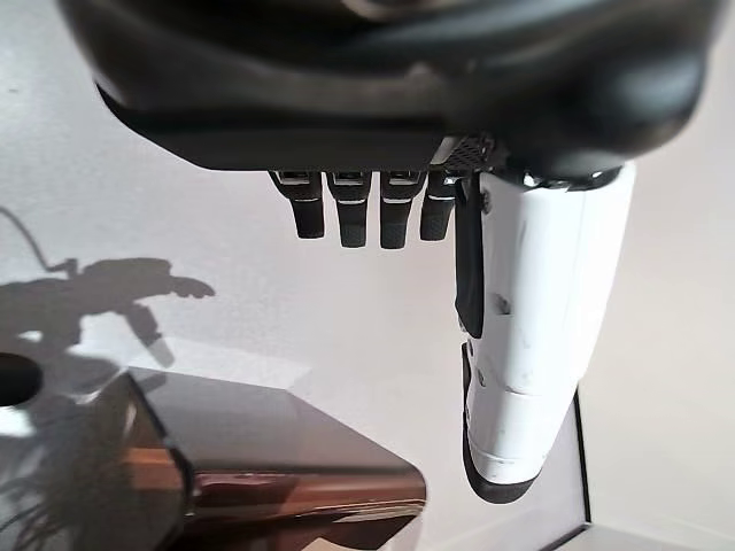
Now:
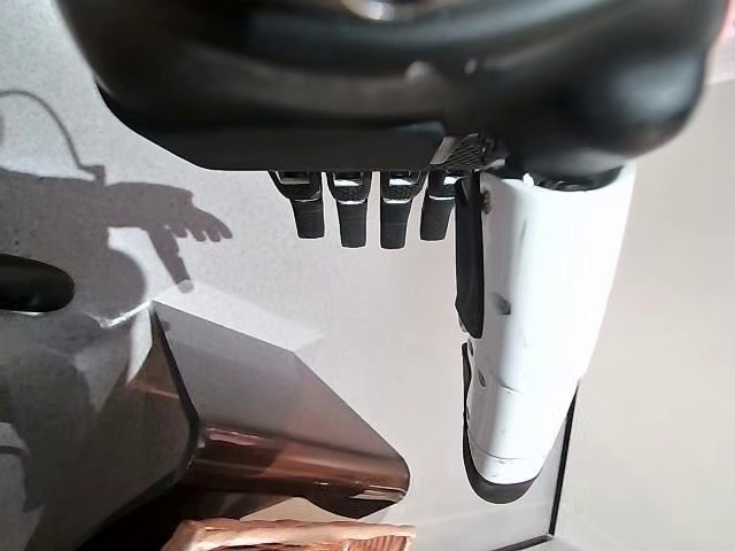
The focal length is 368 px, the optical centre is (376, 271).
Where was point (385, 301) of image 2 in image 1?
[370, 320]
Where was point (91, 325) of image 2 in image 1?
[67, 404]
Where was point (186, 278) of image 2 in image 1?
[160, 336]
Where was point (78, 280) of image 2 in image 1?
[46, 362]
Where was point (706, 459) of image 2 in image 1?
[715, 408]
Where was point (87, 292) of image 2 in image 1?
[58, 372]
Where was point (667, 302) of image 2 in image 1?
[639, 265]
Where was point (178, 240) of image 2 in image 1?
[147, 299]
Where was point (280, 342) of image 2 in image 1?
[272, 383]
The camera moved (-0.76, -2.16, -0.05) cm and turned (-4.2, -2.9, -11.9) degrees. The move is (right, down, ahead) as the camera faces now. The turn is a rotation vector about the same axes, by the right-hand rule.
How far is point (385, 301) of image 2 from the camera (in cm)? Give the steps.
Same point in image 1: (370, 320)
Lens distortion: small
Corrected for the turn = (370, 320) rotated by (4.2, 2.9, 11.9) degrees = (381, 293)
Shift in y = 293 - 301 = -8 px, too small to triangulate
Depth ≈ 91.8 cm
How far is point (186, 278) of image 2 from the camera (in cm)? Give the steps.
Same point in image 1: (160, 336)
Lens distortion: small
Corrected for the turn = (160, 336) rotated by (4.2, 2.9, 11.9) degrees = (180, 265)
Shift in y = 265 - 278 = -13 px
Pixels from centre = 265 - 271 = -6 px
Depth = (focal length * move down - pixels from centre * move ahead) / shift = (368 * (-2.16) - (-6) * (-0.05)) / (-13) = (-794.88 - 0.3) / (-13) = -795.18 / (-13) = 61.2 cm
